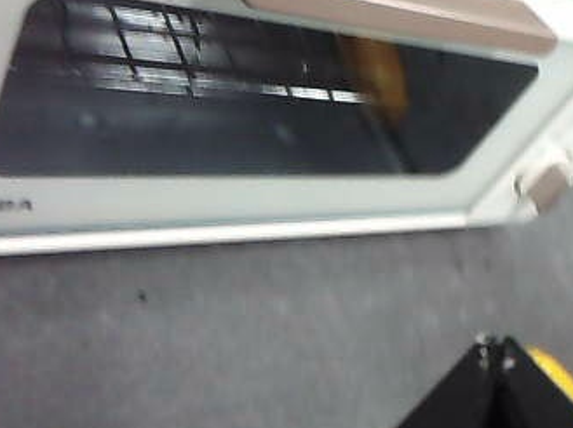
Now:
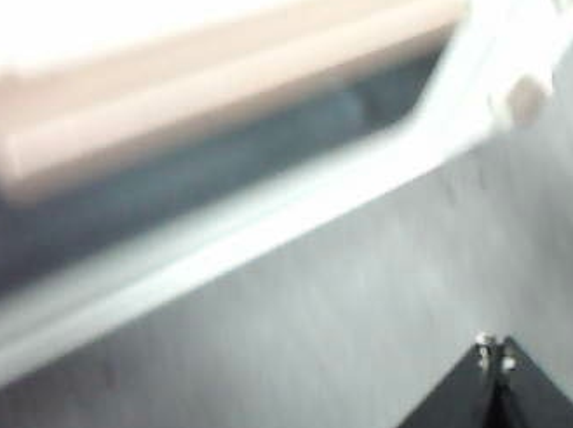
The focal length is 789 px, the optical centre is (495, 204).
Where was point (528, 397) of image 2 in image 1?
on the gripper
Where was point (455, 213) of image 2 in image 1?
[461, 279]
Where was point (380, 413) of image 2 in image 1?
[365, 408]
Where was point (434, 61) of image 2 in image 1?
[496, 116]
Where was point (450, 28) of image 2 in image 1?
[536, 46]
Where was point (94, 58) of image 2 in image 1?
out of view
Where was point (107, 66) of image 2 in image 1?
out of view
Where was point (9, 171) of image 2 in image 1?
out of view
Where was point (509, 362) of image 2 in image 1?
on the gripper
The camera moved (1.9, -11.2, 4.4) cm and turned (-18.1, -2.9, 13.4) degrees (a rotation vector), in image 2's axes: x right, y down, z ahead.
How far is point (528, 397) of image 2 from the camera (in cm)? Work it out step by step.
Same point in image 1: it moves with the camera, so can't triangulate
Depth by eye ≈ 10.5 cm
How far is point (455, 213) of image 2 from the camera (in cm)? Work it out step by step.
Same point in image 1: (461, 279)
Lens distortion: small
Corrected for the turn = (461, 279) rotated by (18.1, 2.9, -13.4) degrees = (490, 30)
Parallax in y = 30 - 213 = -183 px
Pixels from centre = 30 - 204 = -174 px
Depth = (focal length * move down - pixels from centre * move ahead) / parallax = (789 * (-11.2) - (-174) * 4.4) / (-183) = (-8836.8 - (-765.6)) / (-183) = -8071.2 / (-183) = 44.1 cm
